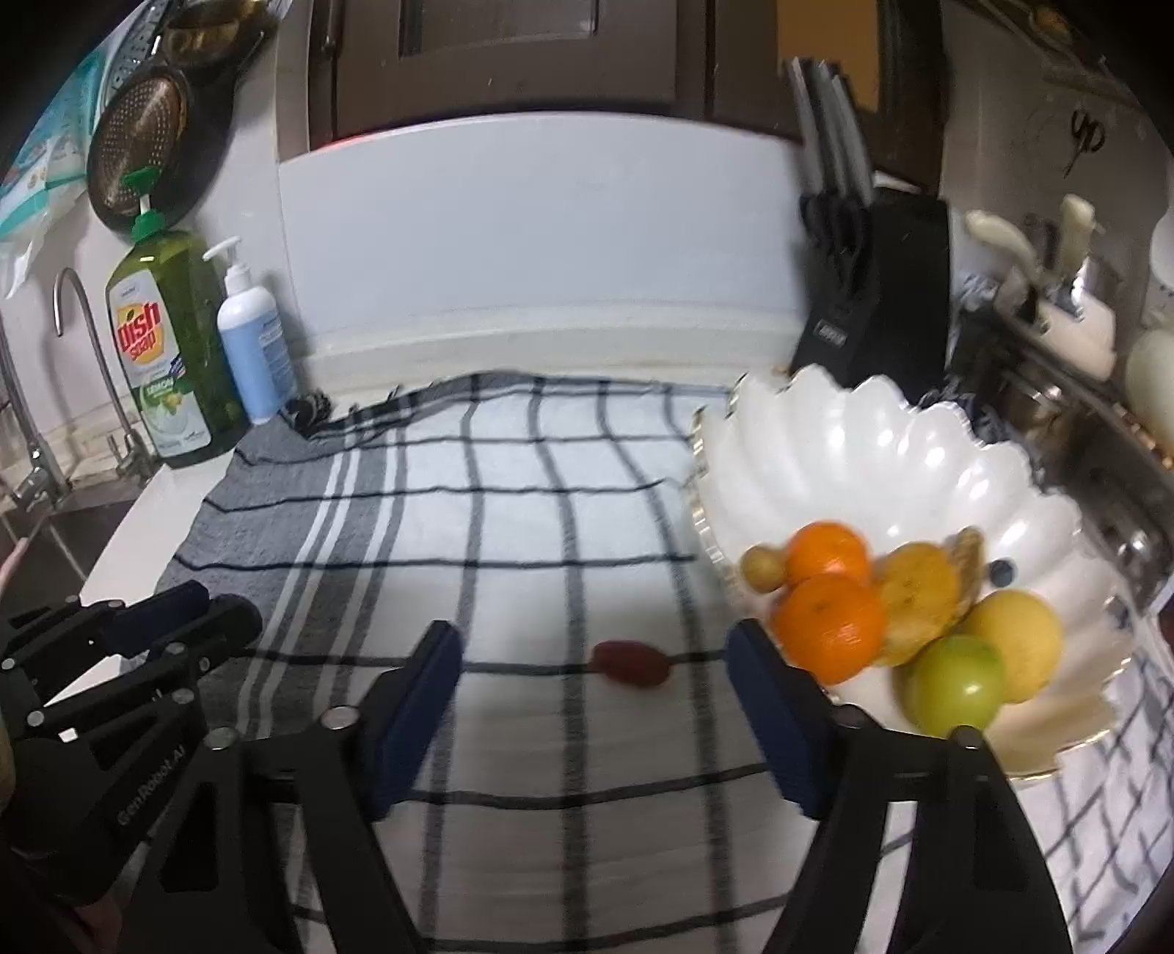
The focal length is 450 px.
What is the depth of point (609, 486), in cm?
28.8
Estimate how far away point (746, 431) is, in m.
0.254
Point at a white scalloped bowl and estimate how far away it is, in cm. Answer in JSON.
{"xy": [880, 456], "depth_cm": 27.5}
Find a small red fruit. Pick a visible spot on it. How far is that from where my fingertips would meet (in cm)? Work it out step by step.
Where the fingertips would meet: at (596, 630), depth ≈ 12.9 cm
Small red fruit: at (630, 663), depth ≈ 18.0 cm
Forward = object depth - fingertip depth = 18.0 - 12.9 = 5.1 cm
Right of the fingertips ≈ 1.4 cm
Down from the fingertips ≈ 2.9 cm
Total distance = √(forward² + right² + down²) = √(5.1² + 1.4² + 2.9²) = 6.0 cm
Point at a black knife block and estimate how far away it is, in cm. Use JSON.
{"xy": [872, 293], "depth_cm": 29.8}
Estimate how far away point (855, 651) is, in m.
0.143
